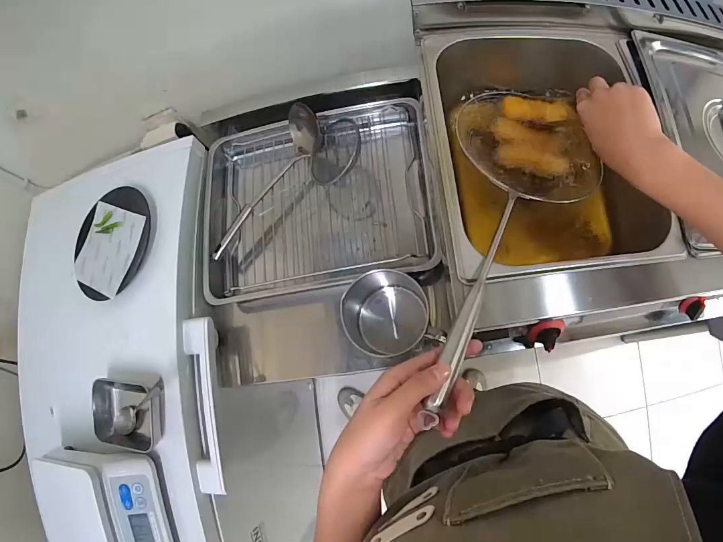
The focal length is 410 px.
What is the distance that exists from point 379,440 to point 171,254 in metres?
0.505

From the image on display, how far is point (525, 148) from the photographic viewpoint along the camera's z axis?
1.662ft

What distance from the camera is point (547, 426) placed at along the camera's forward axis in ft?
1.330

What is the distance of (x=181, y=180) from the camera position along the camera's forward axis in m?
0.666

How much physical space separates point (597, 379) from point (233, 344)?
1.188 m

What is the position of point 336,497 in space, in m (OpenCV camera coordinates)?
(-0.027, 0.178, 0.292)

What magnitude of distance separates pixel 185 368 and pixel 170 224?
0.236 metres

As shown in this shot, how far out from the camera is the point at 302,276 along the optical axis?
0.741 metres

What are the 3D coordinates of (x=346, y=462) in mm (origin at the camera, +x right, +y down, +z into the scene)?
(-16, 143, 287)

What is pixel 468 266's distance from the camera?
38.6 cm

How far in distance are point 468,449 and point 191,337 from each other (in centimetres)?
46.0

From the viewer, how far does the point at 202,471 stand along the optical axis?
0.571 m

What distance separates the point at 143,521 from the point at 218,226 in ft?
1.707

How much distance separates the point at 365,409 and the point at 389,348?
0.405 m

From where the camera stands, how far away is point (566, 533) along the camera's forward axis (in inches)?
7.00

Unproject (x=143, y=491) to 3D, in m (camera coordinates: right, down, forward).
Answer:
(-0.363, 0.318, 0.510)

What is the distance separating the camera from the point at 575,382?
48.09 inches

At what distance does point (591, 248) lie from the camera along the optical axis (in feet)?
1.602
